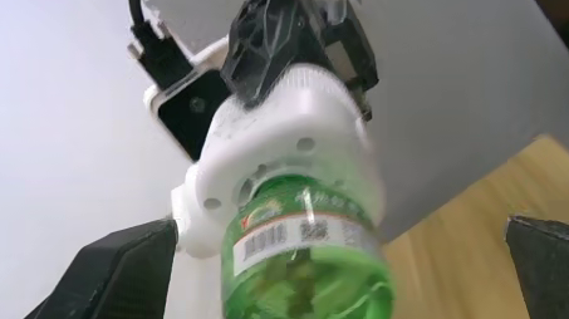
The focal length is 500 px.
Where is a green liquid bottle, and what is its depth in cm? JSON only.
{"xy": [285, 243], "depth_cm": 10.5}
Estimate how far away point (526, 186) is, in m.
0.484
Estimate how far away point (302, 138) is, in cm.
13.2
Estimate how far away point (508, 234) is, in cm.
10.6
